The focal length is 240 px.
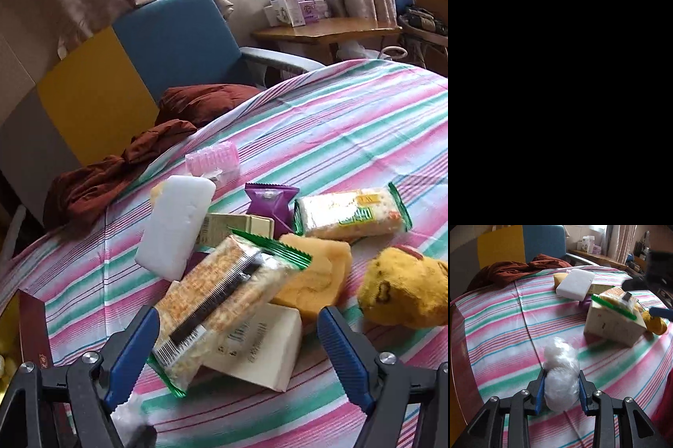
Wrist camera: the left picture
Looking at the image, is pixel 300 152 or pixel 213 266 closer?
pixel 213 266

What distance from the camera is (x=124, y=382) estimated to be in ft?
0.223

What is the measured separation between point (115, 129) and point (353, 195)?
866mm

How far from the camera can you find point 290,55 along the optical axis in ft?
1.897

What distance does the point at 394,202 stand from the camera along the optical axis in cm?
18.0

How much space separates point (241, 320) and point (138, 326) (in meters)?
0.057

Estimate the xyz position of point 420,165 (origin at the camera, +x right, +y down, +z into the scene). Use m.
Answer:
(0.227, -0.073, 0.210)

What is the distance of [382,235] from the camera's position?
7.29 inches

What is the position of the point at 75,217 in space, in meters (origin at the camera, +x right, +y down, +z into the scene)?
(-0.241, -0.015, 0.341)

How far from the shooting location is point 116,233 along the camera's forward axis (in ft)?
1.067

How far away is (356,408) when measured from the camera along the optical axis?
0.368ft

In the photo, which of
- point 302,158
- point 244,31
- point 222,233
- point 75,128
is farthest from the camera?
point 244,31

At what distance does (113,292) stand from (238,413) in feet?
0.642

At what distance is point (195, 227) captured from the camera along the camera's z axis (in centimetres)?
21.2

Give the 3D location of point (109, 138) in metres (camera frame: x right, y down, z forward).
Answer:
(-0.439, -0.329, 0.815)

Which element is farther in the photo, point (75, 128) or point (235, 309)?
point (75, 128)

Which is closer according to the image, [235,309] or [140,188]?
[235,309]

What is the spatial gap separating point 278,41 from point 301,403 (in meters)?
1.100

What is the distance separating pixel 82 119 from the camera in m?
0.744

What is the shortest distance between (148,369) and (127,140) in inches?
33.35

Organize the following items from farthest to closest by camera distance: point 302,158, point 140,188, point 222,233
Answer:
point 140,188 → point 302,158 → point 222,233

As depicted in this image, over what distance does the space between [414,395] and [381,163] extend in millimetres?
257

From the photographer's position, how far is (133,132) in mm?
829
